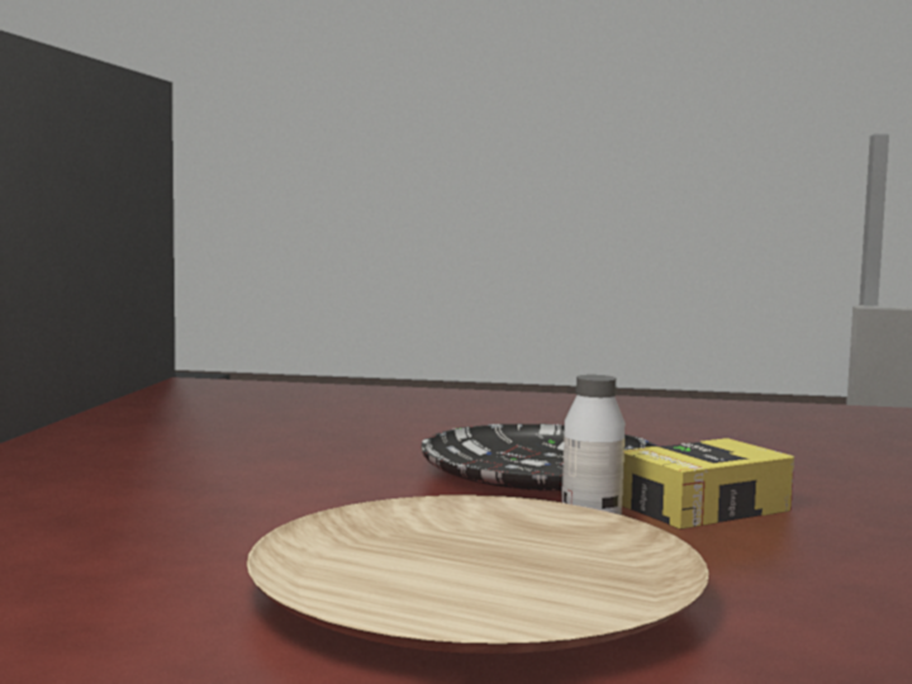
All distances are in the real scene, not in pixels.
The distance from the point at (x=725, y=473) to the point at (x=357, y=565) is 29.9 cm.
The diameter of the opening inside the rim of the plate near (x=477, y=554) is 27.5 cm.
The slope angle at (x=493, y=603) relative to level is 0°.
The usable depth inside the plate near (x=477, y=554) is 1.7 cm.
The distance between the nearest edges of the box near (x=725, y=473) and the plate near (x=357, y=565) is 6.9 cm.
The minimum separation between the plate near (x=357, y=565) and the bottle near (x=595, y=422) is 2.2 cm.
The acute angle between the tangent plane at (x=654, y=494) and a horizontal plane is 90°.
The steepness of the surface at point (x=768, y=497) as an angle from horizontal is 90°.
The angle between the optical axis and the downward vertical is 83°.
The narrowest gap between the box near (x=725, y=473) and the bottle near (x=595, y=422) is 2.3 cm.
